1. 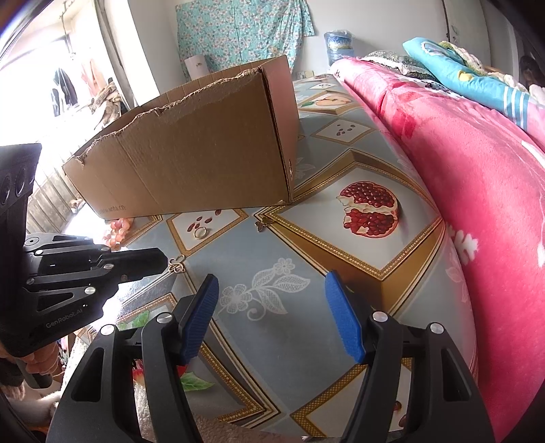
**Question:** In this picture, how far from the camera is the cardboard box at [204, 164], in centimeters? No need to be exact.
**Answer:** 16

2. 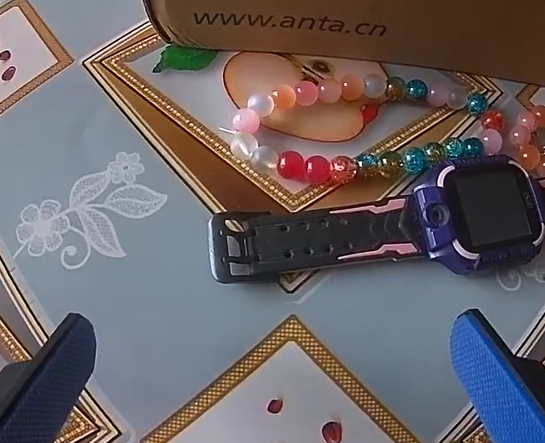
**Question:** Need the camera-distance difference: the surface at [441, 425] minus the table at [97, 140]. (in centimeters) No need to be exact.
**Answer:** -3

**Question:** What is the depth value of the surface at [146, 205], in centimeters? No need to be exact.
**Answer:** 16

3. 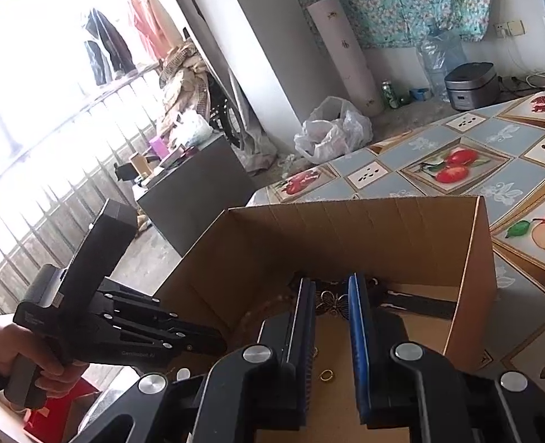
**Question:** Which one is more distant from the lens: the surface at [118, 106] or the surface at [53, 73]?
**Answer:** surface at [118, 106]

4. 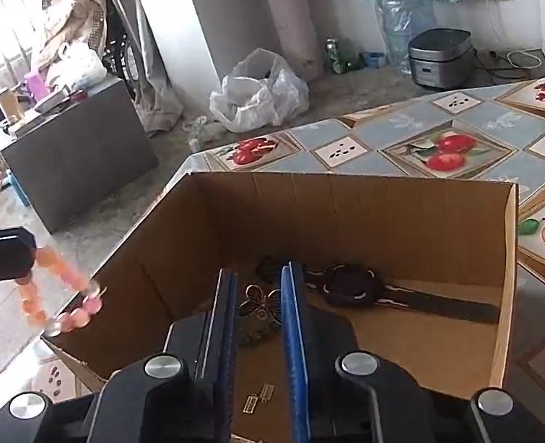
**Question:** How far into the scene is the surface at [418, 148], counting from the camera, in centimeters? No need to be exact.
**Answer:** 56

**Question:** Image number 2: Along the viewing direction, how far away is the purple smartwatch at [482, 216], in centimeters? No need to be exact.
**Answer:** 14

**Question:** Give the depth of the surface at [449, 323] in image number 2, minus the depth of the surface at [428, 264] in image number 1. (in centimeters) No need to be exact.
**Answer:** 3

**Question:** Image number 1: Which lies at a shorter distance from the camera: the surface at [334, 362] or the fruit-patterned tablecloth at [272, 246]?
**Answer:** surface at [334, 362]

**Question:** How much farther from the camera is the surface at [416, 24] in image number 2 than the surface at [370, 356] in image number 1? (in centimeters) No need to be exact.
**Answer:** 10

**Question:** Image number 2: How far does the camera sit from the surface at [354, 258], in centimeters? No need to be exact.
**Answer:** 15

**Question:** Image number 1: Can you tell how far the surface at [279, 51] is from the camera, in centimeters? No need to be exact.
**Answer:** 150

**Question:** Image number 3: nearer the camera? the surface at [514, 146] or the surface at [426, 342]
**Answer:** surface at [426, 342]

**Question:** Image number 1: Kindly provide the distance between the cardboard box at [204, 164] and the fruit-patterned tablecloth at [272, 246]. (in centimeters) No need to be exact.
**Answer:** 8

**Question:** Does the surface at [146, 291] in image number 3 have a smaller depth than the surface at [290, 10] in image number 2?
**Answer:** No.

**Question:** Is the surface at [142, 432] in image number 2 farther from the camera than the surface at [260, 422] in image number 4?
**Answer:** No.

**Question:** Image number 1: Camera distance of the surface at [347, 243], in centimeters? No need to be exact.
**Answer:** 14

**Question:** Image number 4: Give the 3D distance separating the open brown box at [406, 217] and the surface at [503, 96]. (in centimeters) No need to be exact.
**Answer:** 38

